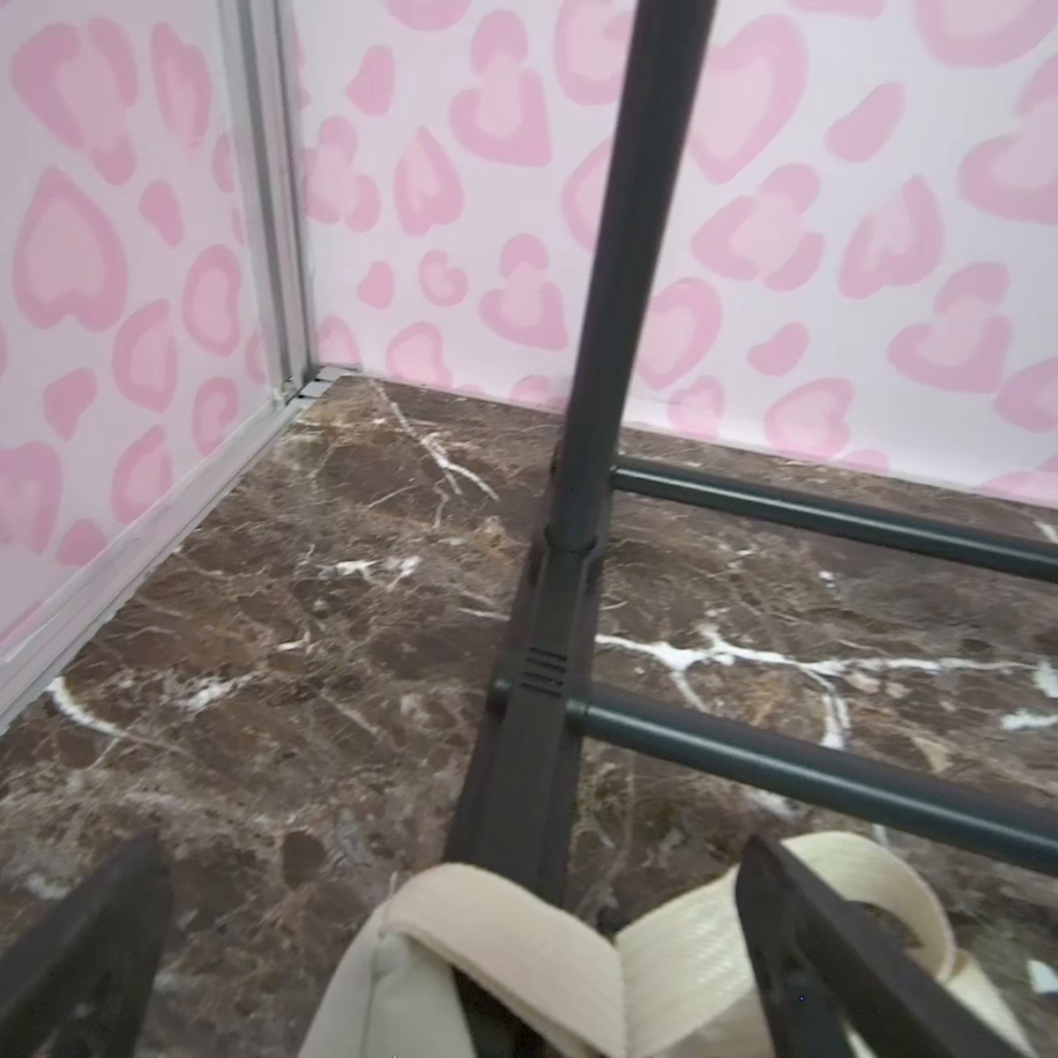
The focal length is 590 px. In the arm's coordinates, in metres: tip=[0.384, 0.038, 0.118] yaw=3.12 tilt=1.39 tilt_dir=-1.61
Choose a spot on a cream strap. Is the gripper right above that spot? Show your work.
Cream strap: at (560, 975)
Spot straight below the gripper: (435, 1005)
Gap right in the picture ~ 0.029 m
Gap up in the picture ~ 0.006 m
Picture right, in the arm's axes = (cos(yaw), sin(yaw)) = (cos(3.12), sin(3.12)) = (-1.000, 0.022)
Picture up, in the arm's axes = (-sin(yaw), cos(yaw)) = (-0.022, -1.000)
Move = gap right * picture right + gap up * picture up = 0.029 * (-1.000, 0.022) + 0.006 * (-0.022, -1.000) = (-0.029, -0.005) m
Goal = tip + move = (0.384, 0.038) + (-0.029, -0.005) = (0.355, 0.033) m
Length of the move = sqrt((-0.029)**2 + (-0.005)**2) = 0.029 m
Lined up (within 0.02 m)? 0.029 >= 0.02, so no
